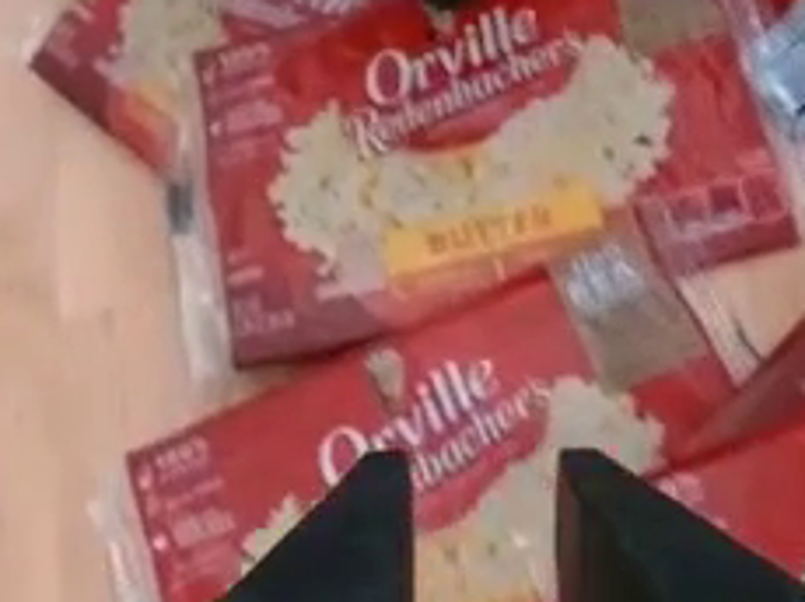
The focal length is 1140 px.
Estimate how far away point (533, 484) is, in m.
0.282
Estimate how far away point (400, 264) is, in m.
0.320
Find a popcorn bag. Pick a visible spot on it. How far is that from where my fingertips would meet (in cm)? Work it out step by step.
Where the fingertips would meet: at (499, 492), depth ~ 10.9 cm
Popcorn bag: at (439, 145), depth ~ 32.5 cm
Ahead = object depth - fingertip depth = 32.5 - 10.9 = 21.6 cm
Right of the fingertips ~ 0.4 cm
Down from the fingertips ~ -6.3 cm
Total distance = sqrt(ahead**2 + right**2 + down**2) = sqrt(21.6**2 + 0.4**2 + (-6.3)**2) = 22.5 cm
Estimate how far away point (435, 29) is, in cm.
33.4
